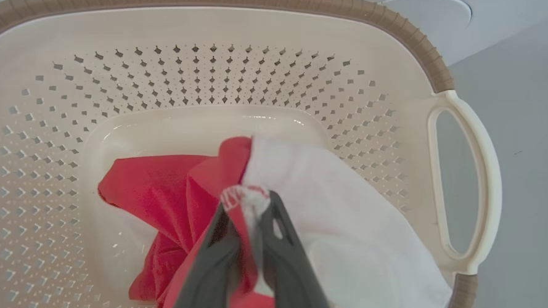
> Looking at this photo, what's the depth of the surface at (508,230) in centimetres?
40.1 cm from the camera.
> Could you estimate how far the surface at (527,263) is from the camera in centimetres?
The depth is 40.9 cm.
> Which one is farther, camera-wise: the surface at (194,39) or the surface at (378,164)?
It's the surface at (378,164).
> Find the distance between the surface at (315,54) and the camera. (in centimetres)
Roughly 19.6 cm from the viewpoint.
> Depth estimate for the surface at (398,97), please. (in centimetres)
Depth: 18.8 cm.
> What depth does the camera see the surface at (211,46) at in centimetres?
Roughly 18.7 cm from the viewpoint.
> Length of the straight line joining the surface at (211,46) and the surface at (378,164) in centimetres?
Roughly 13.8 cm.
